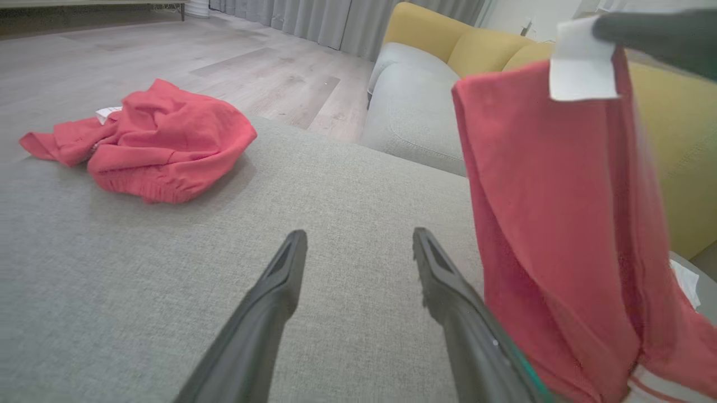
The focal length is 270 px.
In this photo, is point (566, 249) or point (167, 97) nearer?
point (566, 249)

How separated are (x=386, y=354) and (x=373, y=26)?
3826 millimetres

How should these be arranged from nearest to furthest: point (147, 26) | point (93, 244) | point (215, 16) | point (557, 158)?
1. point (557, 158)
2. point (93, 244)
3. point (147, 26)
4. point (215, 16)

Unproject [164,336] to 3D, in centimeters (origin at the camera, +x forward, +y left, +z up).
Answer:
(16.2, 11.7, -7.4)

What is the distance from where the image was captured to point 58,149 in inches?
9.48

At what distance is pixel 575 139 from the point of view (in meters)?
0.125

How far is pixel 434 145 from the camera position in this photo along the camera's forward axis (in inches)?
25.93

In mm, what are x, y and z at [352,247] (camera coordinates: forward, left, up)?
(250, 6, -30)

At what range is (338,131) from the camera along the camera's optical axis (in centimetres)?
141.6

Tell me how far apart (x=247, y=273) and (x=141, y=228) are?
0.093 meters

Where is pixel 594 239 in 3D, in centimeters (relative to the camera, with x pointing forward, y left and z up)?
(13.5, -11.9, -1.3)

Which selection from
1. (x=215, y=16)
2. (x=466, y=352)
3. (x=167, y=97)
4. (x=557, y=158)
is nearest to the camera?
(x=466, y=352)

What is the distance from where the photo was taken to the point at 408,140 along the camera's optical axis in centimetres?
65.7

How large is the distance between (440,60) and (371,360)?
8.642 ft

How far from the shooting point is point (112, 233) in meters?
0.200

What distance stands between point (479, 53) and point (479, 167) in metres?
2.096

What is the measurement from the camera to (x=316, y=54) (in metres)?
2.781

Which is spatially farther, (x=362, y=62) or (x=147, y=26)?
(x=362, y=62)

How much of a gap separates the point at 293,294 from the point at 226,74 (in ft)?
6.296

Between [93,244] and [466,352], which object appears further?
[93,244]

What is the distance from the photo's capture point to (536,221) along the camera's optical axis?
0.472 ft

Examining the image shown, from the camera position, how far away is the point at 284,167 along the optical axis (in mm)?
322

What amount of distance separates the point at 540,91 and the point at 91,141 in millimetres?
336
